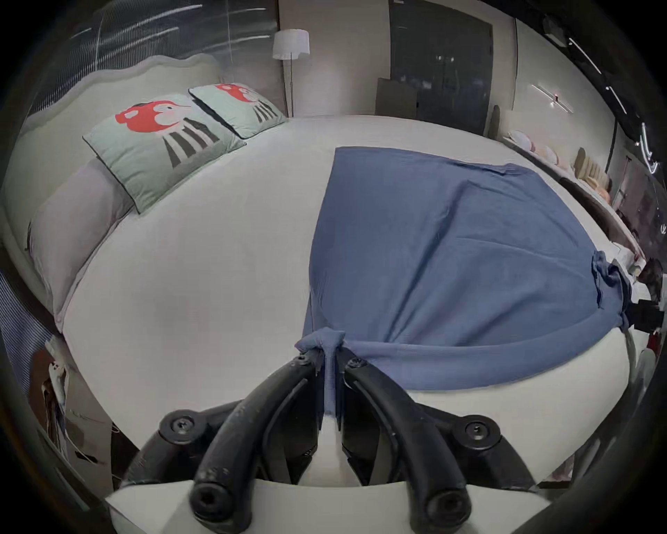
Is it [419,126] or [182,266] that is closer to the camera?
[182,266]

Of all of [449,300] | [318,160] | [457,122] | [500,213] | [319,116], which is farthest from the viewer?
[457,122]

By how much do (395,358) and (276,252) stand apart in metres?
0.139

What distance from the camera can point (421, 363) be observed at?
11.6 centimetres

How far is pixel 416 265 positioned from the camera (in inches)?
6.61

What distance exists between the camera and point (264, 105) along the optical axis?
2.356 feet

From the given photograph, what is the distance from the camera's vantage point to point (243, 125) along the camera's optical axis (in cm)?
61.9

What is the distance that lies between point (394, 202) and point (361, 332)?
6.70 inches

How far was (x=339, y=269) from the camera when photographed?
17.1 cm

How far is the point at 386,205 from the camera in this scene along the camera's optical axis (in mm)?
228

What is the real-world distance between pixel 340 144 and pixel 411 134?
1.100 feet

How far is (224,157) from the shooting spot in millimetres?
464

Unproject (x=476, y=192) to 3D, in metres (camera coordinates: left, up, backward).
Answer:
(-0.222, 0.116, -0.244)

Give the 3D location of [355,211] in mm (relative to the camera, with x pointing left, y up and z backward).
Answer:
(-25, 64, -223)

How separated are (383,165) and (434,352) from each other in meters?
0.304

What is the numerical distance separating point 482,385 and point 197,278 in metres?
0.266

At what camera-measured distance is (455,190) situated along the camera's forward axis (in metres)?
0.238

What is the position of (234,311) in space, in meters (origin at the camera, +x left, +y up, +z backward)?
(0.082, -0.037, -0.147)

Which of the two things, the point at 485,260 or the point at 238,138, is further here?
the point at 238,138

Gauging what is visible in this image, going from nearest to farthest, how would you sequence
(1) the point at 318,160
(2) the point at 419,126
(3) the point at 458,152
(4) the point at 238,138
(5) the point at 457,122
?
(1) the point at 318,160
(3) the point at 458,152
(4) the point at 238,138
(2) the point at 419,126
(5) the point at 457,122

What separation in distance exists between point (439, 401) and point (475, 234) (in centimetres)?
17.5

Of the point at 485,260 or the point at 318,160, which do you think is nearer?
the point at 485,260

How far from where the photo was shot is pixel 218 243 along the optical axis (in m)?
0.199
